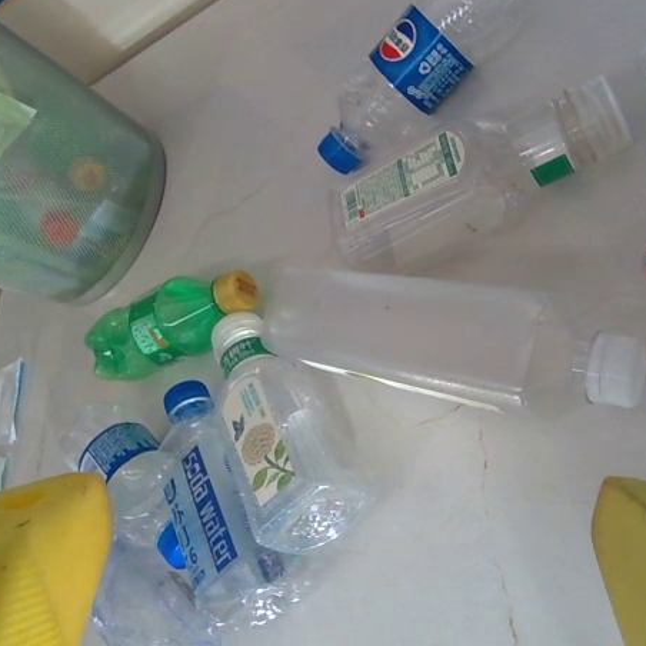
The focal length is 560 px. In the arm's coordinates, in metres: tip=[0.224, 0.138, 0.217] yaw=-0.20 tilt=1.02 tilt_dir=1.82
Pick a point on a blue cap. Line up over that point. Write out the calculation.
Blue cap: pixel (167, 542)
Where the gripper would land: (614, 529)
Offset right in the image ≈ -0.258 m
Offset up in the image ≈ -0.007 m
Image right, in the arm's axes = (cos(yaw), sin(yaw)) = (cos(-0.20), sin(-0.20)) = (0.980, -0.199)
Image up, in the arm's axes = (-sin(yaw), cos(yaw)) = (0.199, 0.980)
Move = offset right × image right + offset up × image up = -0.258 × (0.980, -0.199) + (-0.007) × (0.199, 0.980) = (-0.254, 0.044) m
New position = tip + move = (0.224, 0.138) + (-0.254, 0.044) = (-0.030, 0.182) m
Length of the move = √((-0.254)² + 0.044²) = 0.258 m
Lined up to begin with (within 0.02 m)? 0.258 ≥ 0.02, so no
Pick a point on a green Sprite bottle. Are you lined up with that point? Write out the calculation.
Green Sprite bottle: pixel (167, 325)
Where the gripper would land: (614, 529)
Offset right in the image ≈ -0.264 m
Offset up in the image ≈ 0.136 m
Image right, in the arm's axes = (cos(yaw), sin(yaw)) = (cos(-0.20), sin(-0.20)) = (0.980, -0.199)
Image up, in the arm's axes = (-sin(yaw), cos(yaw)) = (0.199, 0.980)
Move = offset right × image right + offset up × image up = -0.264 × (0.980, -0.199) + 0.136 × (0.199, 0.980) = (-0.232, 0.186) m
New position = tip + move = (0.224, 0.138) + (-0.232, 0.186) = (-0.008, 0.324) m
Length of the move = √((-0.232)² + 0.186²) = 0.297 m
Lined up (within 0.02 m)? 0.297 ≥ 0.02, so no
